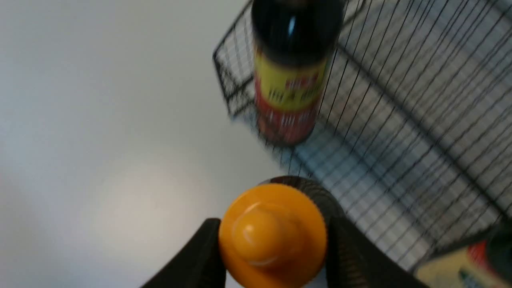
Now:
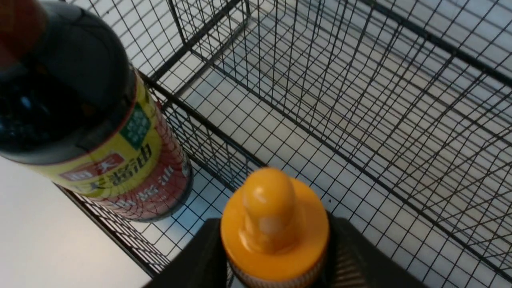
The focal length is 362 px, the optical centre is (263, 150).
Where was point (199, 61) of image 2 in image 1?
hidden
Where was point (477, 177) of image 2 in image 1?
out of view
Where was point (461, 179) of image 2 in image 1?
out of view
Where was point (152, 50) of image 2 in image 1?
hidden
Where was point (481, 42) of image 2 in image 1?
out of view
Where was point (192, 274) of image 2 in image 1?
on the gripper
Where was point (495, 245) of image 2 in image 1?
out of view
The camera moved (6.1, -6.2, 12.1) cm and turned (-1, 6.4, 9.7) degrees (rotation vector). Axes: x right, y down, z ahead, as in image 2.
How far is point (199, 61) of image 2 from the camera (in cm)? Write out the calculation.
Match in image 1: hidden, so can't triangulate
Depth by eye: about 39.9 cm
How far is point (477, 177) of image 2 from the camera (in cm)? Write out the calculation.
Match in image 1: out of view, so can't triangulate
Depth by eye: about 33.9 cm
